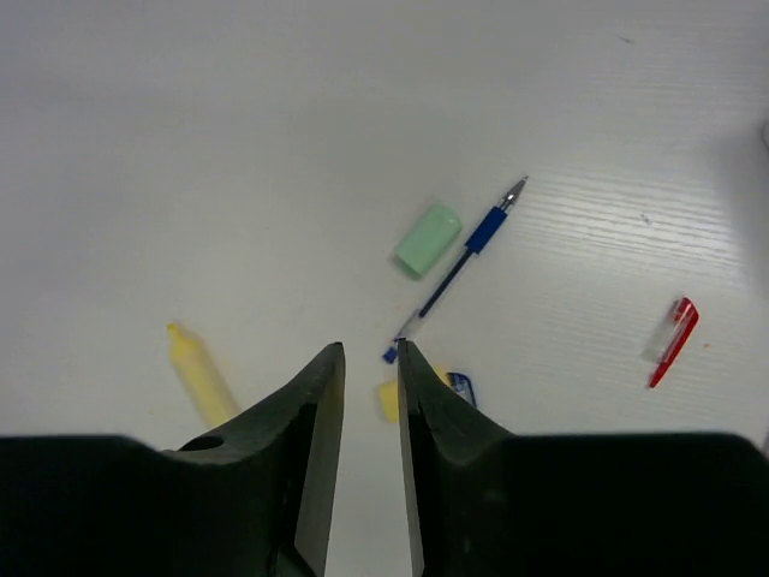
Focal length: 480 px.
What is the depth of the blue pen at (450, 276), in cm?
28.7
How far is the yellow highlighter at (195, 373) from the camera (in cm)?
32.5
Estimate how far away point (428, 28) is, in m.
0.303
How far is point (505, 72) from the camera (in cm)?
28.8
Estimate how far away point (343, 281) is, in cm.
30.5
